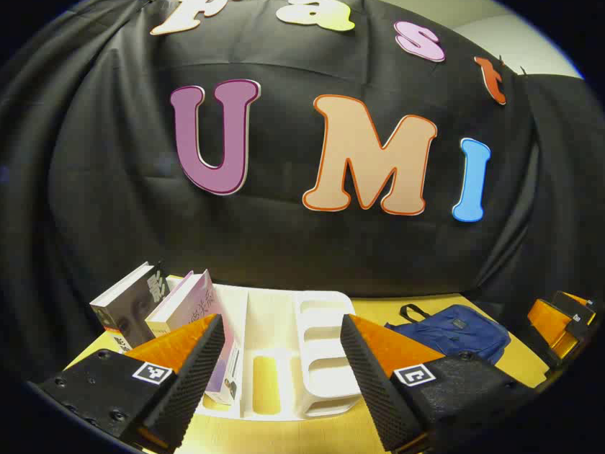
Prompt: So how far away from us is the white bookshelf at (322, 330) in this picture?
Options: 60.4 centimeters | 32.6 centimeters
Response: 32.6 centimeters

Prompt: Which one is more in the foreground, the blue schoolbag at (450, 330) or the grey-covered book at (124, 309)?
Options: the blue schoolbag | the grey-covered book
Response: the grey-covered book

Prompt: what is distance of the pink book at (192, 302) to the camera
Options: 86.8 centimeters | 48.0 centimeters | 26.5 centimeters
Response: 26.5 centimeters

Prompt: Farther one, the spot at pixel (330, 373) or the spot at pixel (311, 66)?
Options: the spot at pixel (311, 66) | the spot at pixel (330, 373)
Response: the spot at pixel (311, 66)

